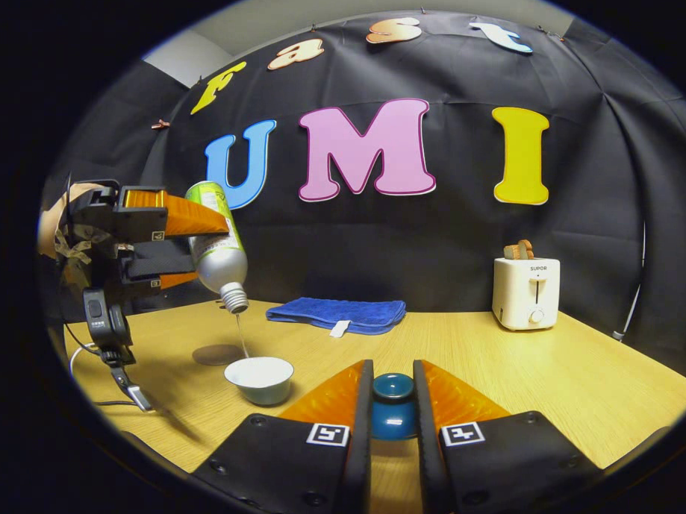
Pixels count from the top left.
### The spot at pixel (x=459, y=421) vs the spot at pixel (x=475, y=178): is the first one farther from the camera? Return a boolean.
False

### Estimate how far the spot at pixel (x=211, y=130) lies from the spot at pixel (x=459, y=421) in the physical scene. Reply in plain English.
Taking depth into account, the spot at pixel (x=459, y=421) and the spot at pixel (x=211, y=130) are 123.0 centimetres apart.

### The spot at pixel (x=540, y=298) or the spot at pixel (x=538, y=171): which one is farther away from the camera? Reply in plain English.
Between the spot at pixel (x=540, y=298) and the spot at pixel (x=538, y=171), the more distant from the lens is the spot at pixel (x=538, y=171).

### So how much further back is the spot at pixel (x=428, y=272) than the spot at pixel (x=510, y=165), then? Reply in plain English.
Seen from the camera, the spot at pixel (x=428, y=272) lies further off than the spot at pixel (x=510, y=165) by about 16.7 centimetres.

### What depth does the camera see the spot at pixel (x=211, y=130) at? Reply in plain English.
In camera coordinates, the spot at pixel (x=211, y=130) has a depth of 81.8 centimetres.

